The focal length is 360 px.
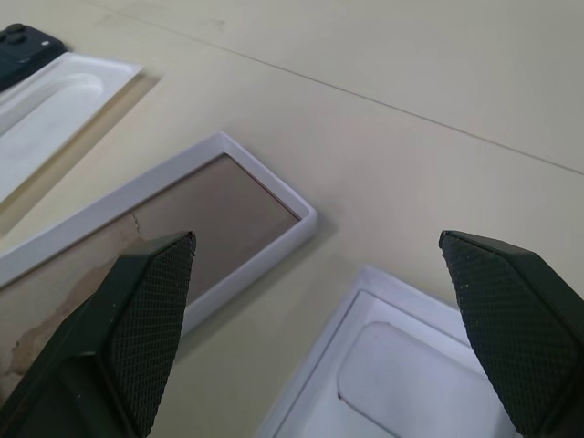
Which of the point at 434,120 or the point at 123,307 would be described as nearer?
the point at 123,307

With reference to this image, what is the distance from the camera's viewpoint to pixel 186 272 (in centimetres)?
9.4

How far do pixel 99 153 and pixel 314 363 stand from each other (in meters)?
0.19

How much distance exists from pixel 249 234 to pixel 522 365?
143 millimetres

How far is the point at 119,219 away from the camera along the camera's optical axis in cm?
20.6

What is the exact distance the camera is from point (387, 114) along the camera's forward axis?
239mm

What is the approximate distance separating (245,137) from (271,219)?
0.223ft

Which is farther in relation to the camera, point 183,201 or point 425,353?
point 183,201

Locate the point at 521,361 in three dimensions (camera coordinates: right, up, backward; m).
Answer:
(0.045, -0.027, -0.068)

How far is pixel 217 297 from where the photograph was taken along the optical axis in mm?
162

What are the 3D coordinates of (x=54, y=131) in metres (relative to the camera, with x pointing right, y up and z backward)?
(-0.168, 0.063, -0.257)

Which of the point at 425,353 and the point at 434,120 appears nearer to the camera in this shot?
the point at 425,353

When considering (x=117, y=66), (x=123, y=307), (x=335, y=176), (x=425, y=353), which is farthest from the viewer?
(x=117, y=66)

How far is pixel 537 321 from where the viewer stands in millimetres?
64

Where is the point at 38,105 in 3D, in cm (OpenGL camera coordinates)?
(-19.5, 8.9, -27.9)

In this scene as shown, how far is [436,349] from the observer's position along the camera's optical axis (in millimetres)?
147

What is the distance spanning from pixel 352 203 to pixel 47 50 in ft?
1.03

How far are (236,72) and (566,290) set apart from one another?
269mm

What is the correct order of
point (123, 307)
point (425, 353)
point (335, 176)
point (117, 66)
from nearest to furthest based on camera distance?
point (123, 307), point (425, 353), point (335, 176), point (117, 66)

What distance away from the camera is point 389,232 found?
7.30 inches

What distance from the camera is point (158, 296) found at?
0.242 feet

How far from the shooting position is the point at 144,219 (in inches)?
8.11

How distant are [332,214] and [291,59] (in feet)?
0.51
